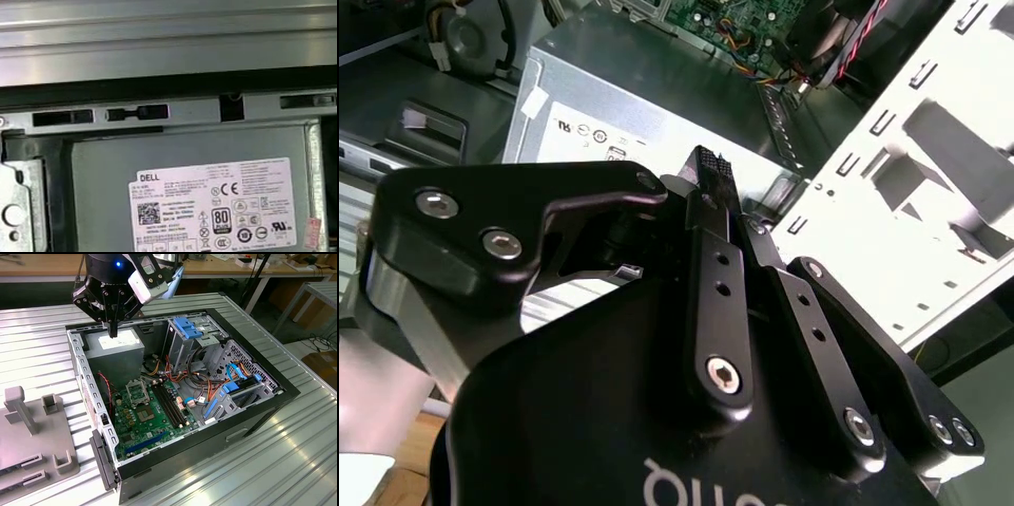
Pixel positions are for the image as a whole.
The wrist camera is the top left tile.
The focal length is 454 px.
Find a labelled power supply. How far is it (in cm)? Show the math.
Location: (197, 213)
Edge pixels: (21, 208), (322, 186)
Apparent span = sqrt((322 - 21)**2 + (208 - 186)**2) = 302 px
Actual span ~ 14.0 cm
Distance from the camera = focal length * actual span / apparent span = 454 * 14.0 / 302 = 21.0 cm
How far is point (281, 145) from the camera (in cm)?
21.6
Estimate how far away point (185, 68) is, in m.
0.370
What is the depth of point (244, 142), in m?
0.215
